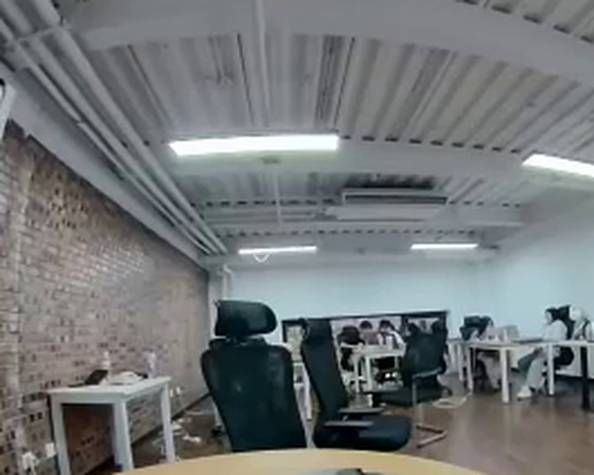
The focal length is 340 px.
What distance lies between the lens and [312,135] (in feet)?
7.50

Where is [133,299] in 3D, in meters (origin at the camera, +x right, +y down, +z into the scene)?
(-1.659, 0.567, 3.343)

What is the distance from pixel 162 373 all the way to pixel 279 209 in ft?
7.89

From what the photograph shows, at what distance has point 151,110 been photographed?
2855 mm

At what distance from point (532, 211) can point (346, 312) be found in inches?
129.15

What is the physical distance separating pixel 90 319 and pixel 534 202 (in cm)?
561.0

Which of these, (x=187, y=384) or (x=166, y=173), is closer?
(x=166, y=173)

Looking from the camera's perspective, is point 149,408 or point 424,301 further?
point 424,301

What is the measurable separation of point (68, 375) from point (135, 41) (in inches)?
85.47

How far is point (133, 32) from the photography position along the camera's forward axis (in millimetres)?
1744

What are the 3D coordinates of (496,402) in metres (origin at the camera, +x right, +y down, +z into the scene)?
(2.288, 1.885, 3.173)

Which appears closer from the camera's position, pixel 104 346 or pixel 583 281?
pixel 104 346

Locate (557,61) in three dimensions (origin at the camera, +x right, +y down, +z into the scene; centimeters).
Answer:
(158.7, -123.6, 173.9)

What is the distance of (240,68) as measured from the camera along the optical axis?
96.51 inches

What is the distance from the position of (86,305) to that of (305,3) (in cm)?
257.0

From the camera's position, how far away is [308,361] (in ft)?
5.95

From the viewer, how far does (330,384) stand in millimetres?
1916

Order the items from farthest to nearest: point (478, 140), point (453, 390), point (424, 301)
point (424, 301), point (453, 390), point (478, 140)

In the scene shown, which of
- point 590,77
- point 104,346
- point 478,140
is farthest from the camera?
point 478,140

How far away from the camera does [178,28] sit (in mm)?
1746

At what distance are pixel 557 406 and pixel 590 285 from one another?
1677 millimetres

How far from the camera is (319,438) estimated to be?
61.63 inches

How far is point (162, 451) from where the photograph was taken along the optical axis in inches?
106.92
